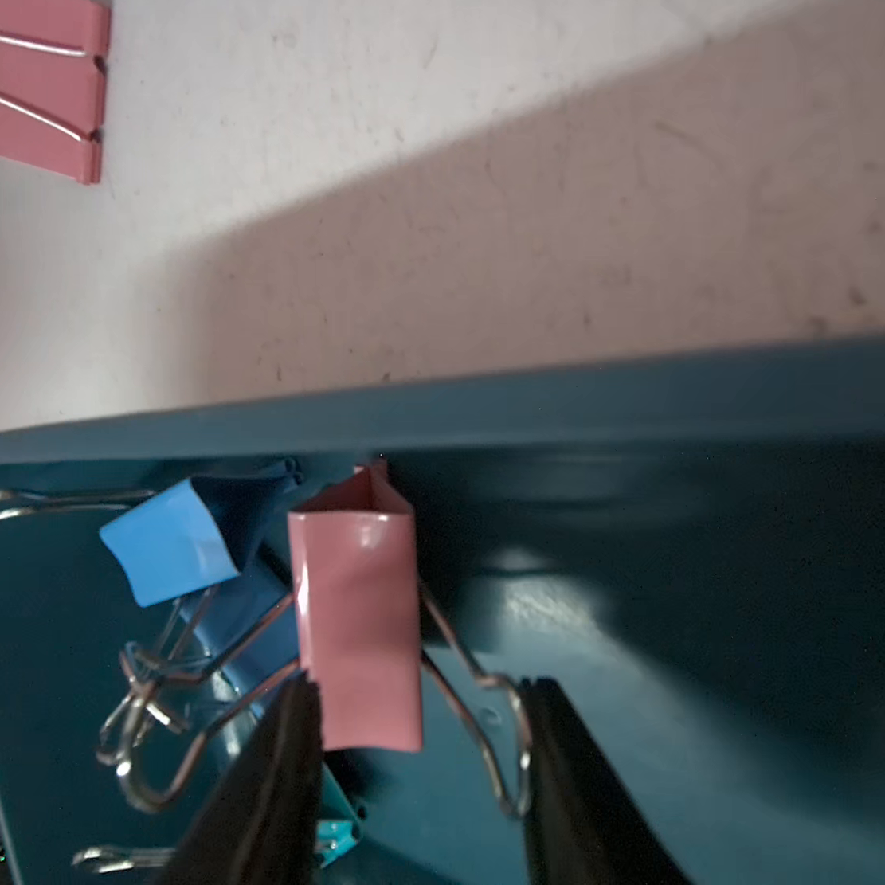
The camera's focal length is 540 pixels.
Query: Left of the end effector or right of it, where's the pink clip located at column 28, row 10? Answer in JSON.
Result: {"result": "left"}
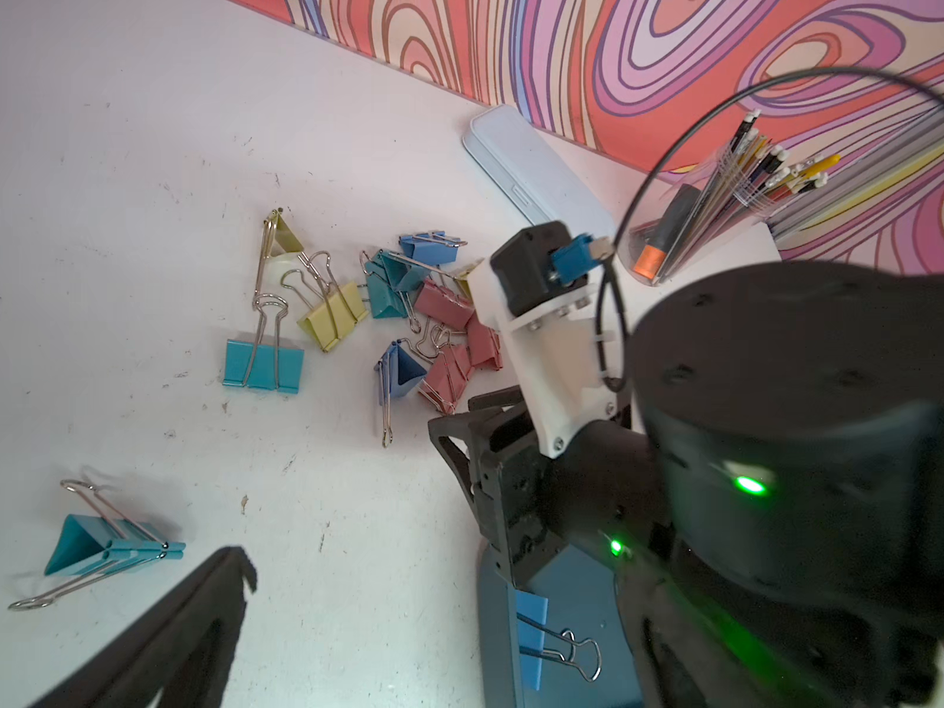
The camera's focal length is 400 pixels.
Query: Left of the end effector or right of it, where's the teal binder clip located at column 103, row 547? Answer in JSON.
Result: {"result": "left"}
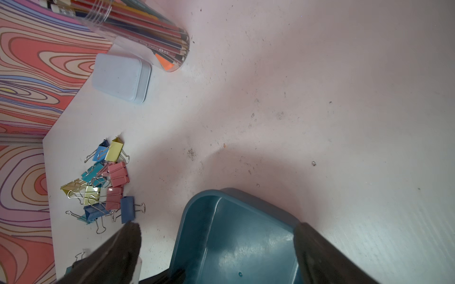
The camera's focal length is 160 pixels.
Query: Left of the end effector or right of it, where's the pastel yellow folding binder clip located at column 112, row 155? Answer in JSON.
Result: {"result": "left"}
